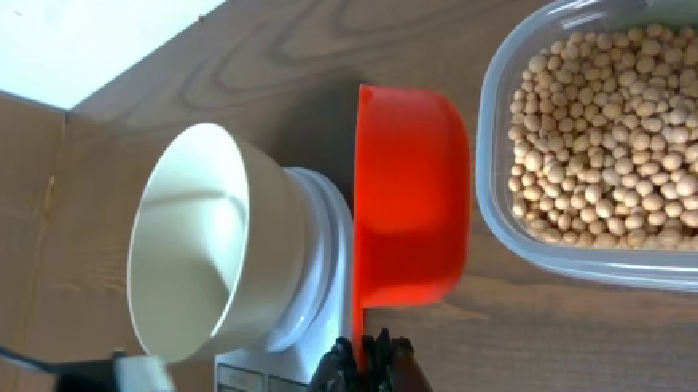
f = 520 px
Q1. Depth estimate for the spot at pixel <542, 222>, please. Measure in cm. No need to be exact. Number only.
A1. 21

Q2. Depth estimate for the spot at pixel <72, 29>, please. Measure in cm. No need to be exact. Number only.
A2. 72

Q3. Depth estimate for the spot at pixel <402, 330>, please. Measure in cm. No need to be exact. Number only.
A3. 33

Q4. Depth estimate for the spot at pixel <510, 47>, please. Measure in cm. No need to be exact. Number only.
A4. 23

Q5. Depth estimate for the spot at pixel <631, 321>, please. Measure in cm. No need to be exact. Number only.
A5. 24

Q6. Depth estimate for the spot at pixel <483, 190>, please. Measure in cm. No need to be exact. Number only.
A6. 23

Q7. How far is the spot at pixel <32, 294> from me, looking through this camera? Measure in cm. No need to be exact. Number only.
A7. 97

